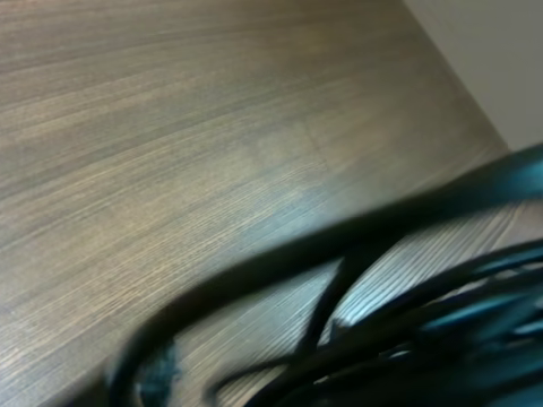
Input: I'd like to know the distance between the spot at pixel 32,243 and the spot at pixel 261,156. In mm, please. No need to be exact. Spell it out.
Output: two hundred ninety-four millimetres
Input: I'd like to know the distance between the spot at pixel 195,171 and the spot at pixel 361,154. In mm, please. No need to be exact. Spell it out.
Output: two hundred eighty-four millimetres
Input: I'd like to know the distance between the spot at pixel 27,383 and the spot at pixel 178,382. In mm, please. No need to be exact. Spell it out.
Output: one hundred thirty-four millimetres
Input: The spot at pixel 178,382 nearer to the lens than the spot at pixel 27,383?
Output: no
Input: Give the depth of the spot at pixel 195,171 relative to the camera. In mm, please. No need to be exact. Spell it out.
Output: four hundred fifty-six millimetres
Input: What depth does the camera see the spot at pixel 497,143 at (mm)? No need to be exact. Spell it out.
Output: eight hundred millimetres
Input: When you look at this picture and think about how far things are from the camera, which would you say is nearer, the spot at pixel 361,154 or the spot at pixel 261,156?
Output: the spot at pixel 261,156
